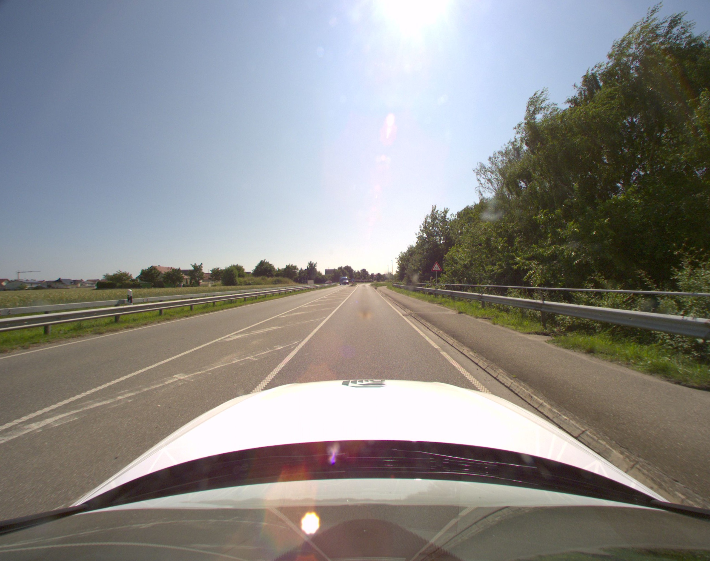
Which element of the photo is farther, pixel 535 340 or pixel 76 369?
pixel 535 340

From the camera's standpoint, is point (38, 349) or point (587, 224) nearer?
point (38, 349)

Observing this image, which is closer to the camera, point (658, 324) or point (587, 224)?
point (658, 324)

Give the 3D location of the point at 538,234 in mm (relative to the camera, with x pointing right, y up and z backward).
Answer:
(11698, 2904, -17395)

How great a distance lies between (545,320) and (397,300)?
35.8ft

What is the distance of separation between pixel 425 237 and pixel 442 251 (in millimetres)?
4544

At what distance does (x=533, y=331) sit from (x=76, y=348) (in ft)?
37.0

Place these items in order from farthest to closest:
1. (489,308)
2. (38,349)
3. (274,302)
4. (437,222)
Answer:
(437,222)
(274,302)
(489,308)
(38,349)

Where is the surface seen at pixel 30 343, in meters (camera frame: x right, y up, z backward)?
(-7.86, -1.51, -6.33)

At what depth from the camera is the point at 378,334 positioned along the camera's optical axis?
754cm

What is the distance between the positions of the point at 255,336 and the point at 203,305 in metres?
9.33

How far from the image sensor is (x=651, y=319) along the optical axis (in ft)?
15.7

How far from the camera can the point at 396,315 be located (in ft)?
38.6

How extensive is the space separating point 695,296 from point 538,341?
2.49 m

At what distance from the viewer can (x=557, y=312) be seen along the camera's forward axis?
23.2 feet

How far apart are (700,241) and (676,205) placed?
132 centimetres

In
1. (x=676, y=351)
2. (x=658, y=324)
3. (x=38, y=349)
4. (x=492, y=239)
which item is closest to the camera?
(x=658, y=324)

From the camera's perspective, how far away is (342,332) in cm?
783

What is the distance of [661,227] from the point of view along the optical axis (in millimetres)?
7721

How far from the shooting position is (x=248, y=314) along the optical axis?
12.7 meters

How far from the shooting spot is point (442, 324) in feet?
27.7

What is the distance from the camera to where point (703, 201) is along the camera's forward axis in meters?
7.62

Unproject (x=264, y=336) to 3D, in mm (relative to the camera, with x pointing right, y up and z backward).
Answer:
(-2669, -1585, -7441)
